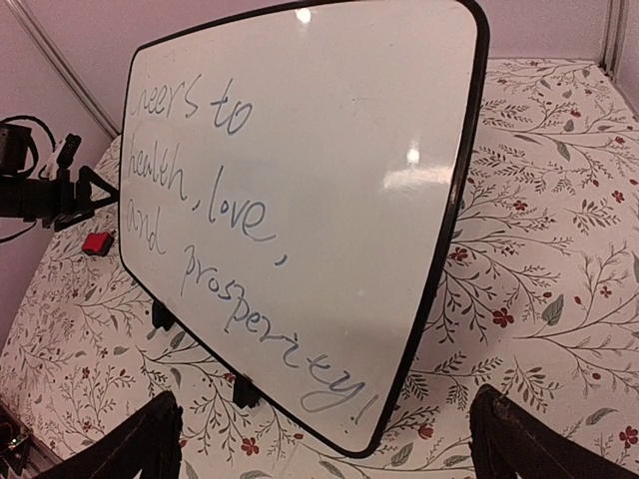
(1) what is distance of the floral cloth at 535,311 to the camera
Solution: ~25.3 cm
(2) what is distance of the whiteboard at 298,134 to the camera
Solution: ~19.9 cm
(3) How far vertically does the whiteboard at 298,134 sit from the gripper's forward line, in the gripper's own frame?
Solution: up 5.9 cm
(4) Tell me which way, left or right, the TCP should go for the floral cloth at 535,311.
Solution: right
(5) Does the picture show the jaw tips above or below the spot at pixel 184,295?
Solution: below
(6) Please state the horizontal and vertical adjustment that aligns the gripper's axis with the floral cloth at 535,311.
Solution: right 18.7 cm and down 7.9 cm
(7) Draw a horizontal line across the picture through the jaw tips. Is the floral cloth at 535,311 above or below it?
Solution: above
